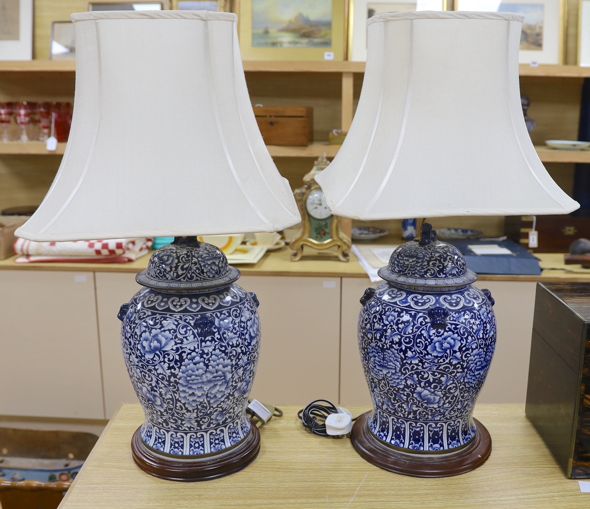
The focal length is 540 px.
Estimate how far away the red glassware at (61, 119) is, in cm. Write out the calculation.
Opposite edges: (61, 102), (61, 142)
Physical size ~ 16.5 cm
Size in the image = 142 - 102 = 40 px
Depth = focal length * physical size / size in the image = 540 * 16.5 / 40 = 222.8 cm
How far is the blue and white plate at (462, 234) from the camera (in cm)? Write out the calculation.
Opposite edges: (436, 233), (483, 233)
Physical size ~ 21.0 cm
Size in the image = 483 - 436 = 47 px
Depth = focal length * physical size / size in the image = 540 * 21.0 / 47 = 241.3 cm
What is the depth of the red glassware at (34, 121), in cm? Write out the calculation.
Opposite edges: (33, 102), (33, 140)
Physical size ~ 15.9 cm
Size in the image = 140 - 102 = 38 px
Depth = focal length * physical size / size in the image = 540 * 15.9 / 38 = 225.9 cm
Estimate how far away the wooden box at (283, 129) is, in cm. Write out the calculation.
Opposite edges: (257, 125), (313, 125)
Physical size ~ 21.5 cm
Size in the image = 313 - 257 = 56 px
Depth = focal length * physical size / size in the image = 540 * 21.5 / 56 = 207.3 cm
